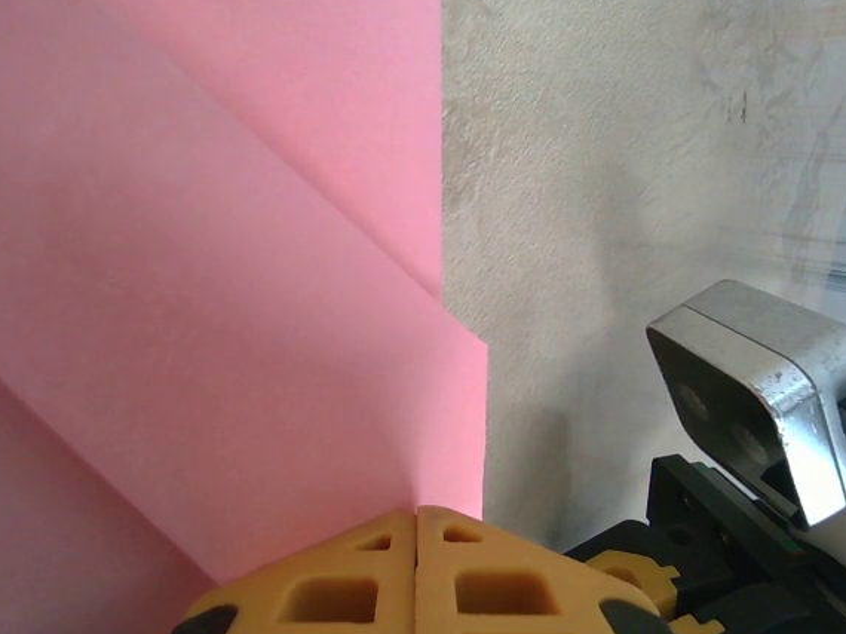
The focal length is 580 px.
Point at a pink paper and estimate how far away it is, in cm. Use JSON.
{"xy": [192, 315], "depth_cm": 5.9}
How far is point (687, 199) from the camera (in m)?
0.19
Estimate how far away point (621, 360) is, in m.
0.18
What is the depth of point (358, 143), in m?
0.08
